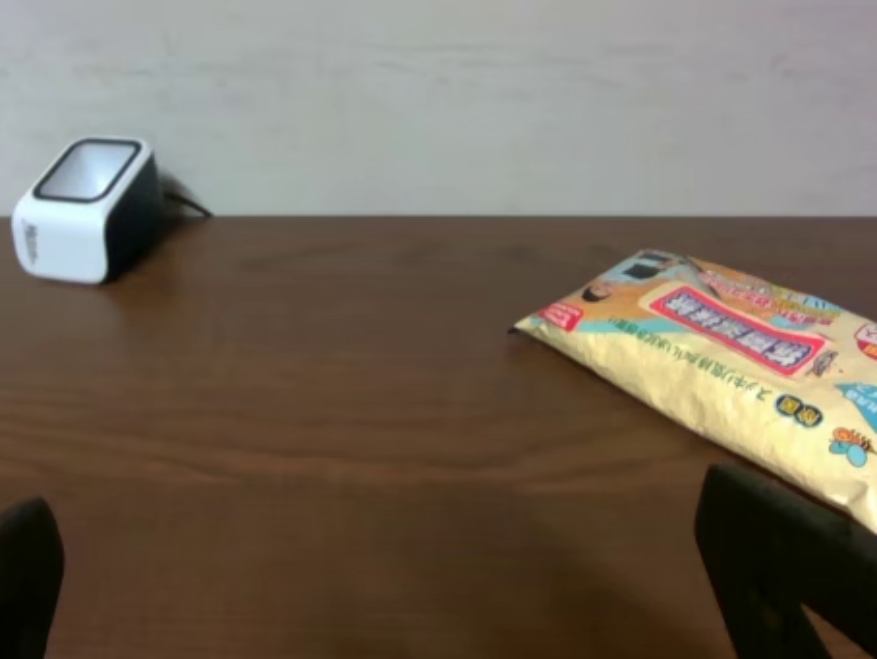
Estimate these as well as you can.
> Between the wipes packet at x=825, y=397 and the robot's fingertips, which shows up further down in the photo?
In the photo, the robot's fingertips appear further down.
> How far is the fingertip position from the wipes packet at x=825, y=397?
The wipes packet at x=825, y=397 is 12.3 inches away.
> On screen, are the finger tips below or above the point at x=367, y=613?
In the photo, the finger tips are above the point at x=367, y=613.
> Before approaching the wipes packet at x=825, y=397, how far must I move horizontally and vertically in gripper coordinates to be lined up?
Shift 9.0 inches right and 3.8 inches down.
